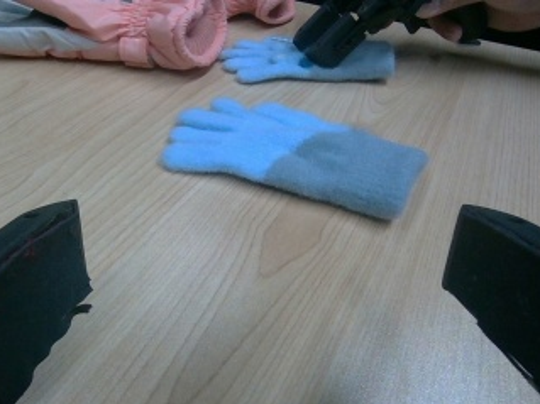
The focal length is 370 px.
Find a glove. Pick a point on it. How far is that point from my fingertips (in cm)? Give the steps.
Where the fingertips would meet: pixel (263, 224), depth ≈ 11.2 cm
Glove: pixel (268, 144), depth ≈ 18.9 cm
Forward = object depth − fingertip depth = 18.9 − 11.2 = 7.7 cm
Right of the fingertips ≈ 1.0 cm
Down from the fingertips ≈ -3.6 cm
Total distance = √(forward² + right² + down²) = √(7.7² + 1.0² + (-3.6)²) = 8.6 cm
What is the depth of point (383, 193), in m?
0.163
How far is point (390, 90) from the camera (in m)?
0.274
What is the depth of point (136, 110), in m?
0.237
